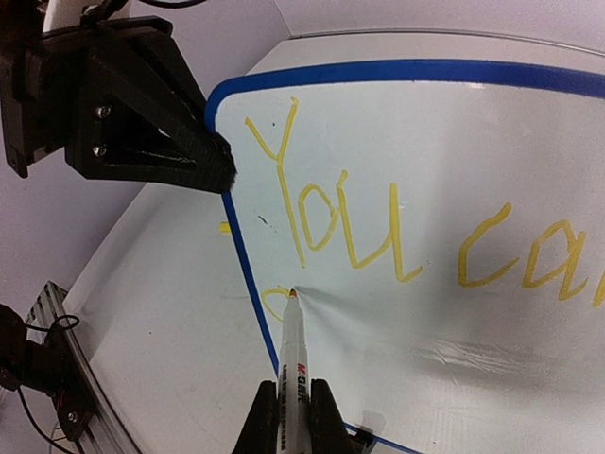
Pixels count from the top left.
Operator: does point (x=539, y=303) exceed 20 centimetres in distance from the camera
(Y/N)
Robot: N.
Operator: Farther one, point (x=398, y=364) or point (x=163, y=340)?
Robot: Point (x=163, y=340).
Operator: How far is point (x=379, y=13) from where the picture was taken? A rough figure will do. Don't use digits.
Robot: Fifty-two centimetres.
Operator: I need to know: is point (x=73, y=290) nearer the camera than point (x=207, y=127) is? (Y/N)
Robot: N.
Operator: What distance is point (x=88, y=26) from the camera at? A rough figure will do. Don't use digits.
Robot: Eleven centimetres.
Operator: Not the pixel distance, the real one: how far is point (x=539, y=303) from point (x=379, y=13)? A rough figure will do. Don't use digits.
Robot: Sixty-three centimetres.
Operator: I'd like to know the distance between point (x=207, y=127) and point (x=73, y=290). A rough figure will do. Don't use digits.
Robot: Fifty centimetres.
